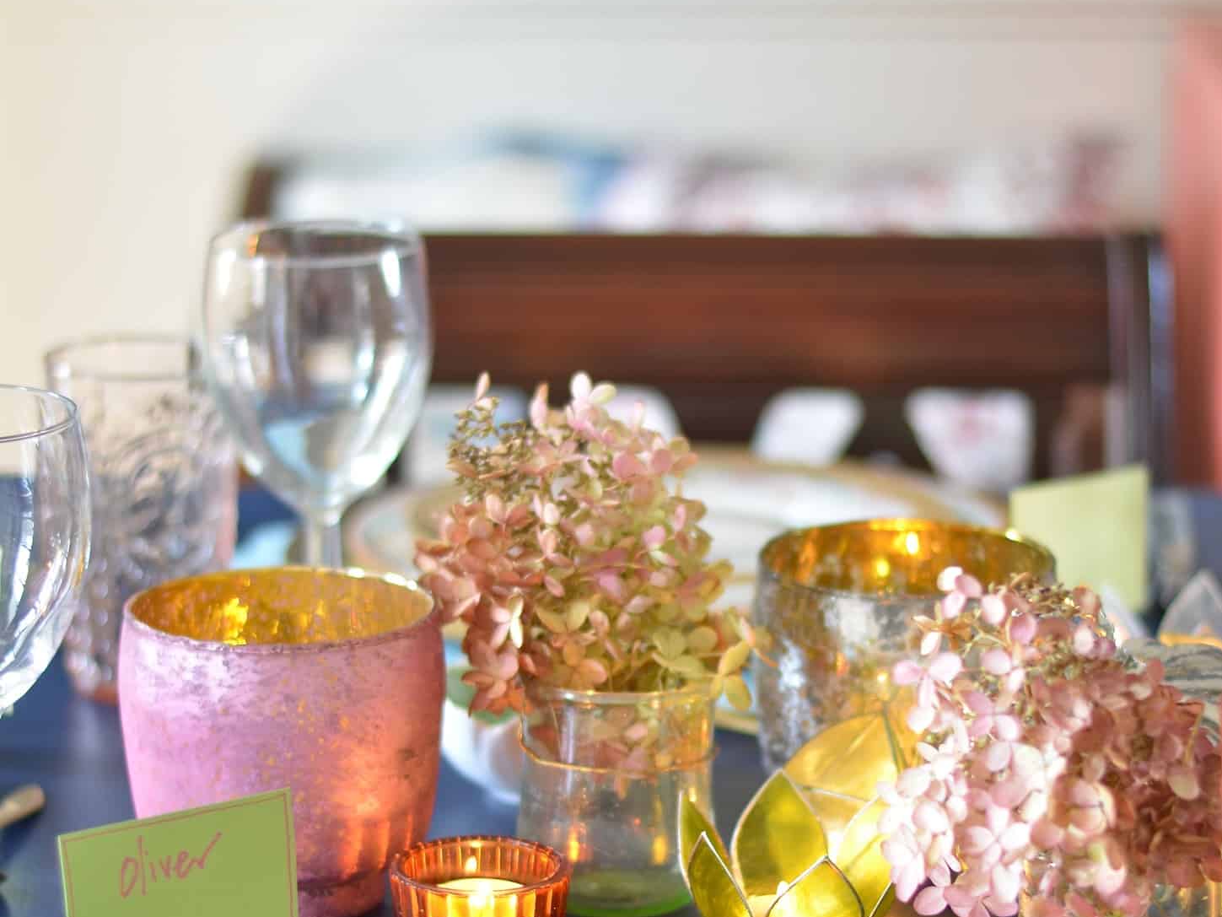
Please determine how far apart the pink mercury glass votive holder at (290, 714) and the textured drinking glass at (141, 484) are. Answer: Approximately 34 centimeters.
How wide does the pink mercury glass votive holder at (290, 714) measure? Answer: Somewhere near 12 centimeters.
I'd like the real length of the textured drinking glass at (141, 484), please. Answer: Probably 16 centimeters.
